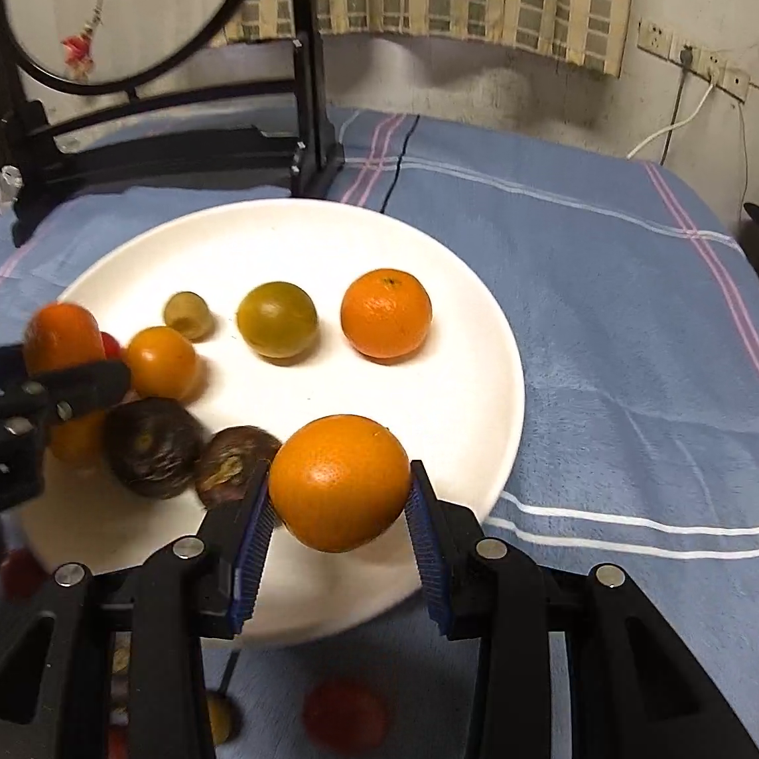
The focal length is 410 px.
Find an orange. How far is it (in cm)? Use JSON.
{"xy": [340, 480], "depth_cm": 9.5}
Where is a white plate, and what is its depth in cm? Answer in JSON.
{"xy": [451, 403], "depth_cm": 18.4}
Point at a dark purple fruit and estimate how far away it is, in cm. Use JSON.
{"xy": [152, 442], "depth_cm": 15.2}
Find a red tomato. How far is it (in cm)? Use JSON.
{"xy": [344, 717], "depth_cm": 9.3}
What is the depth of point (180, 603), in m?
0.06
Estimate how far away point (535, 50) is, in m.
0.52
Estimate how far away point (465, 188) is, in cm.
33.1
